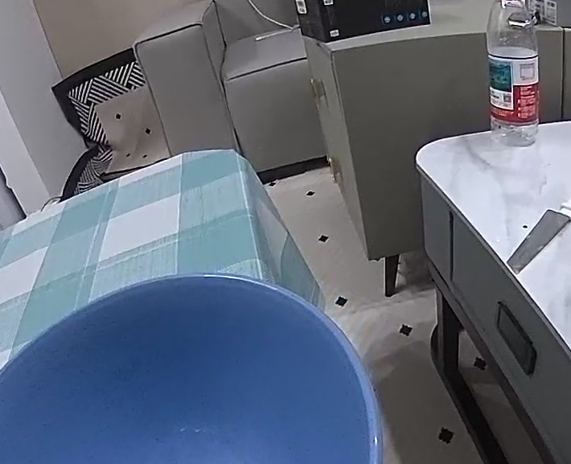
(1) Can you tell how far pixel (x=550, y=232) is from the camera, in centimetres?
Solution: 43.4
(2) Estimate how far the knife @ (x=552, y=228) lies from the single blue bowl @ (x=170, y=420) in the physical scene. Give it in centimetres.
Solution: 40.2
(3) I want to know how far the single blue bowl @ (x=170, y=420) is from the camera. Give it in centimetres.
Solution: 20.0
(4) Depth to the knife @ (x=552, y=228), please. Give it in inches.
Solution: 17.2
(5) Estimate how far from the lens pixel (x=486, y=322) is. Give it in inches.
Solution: 19.7
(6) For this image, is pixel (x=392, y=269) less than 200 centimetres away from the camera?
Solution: yes
